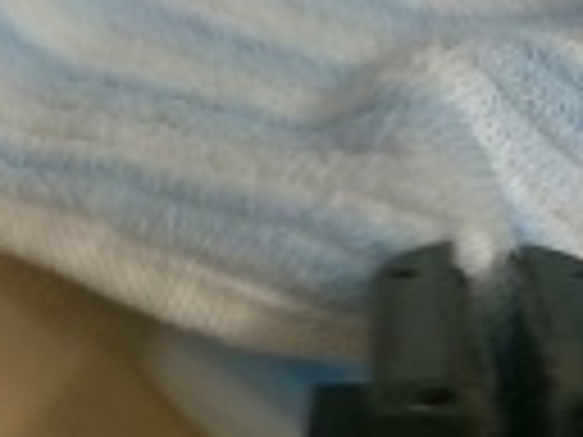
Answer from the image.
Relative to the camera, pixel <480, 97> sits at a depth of 13.6 cm.
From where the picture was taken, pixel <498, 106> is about 13.8 cm away.
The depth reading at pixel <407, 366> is 8.7 cm.
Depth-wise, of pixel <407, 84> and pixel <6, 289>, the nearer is pixel <407, 84>.
